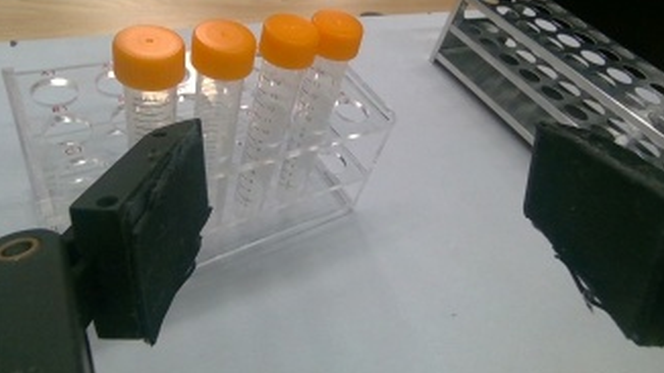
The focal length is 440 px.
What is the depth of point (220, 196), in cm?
19.4
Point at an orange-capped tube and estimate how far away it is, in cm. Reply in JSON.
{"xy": [149, 51], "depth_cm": 12.8}
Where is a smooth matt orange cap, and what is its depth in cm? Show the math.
Position in the image: (290, 35)
Opposite edges: (261, 36), (317, 46)
Size in the image = sqrt((317 - 261)^2 + (46 - 36)^2) = 57 px
Physical size ≈ 2.0 cm
Distance = focal length * physical size / size in the image = 440 * 2.0 / 57 = 15.4 cm
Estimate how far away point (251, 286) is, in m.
0.214
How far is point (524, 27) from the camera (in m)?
0.350
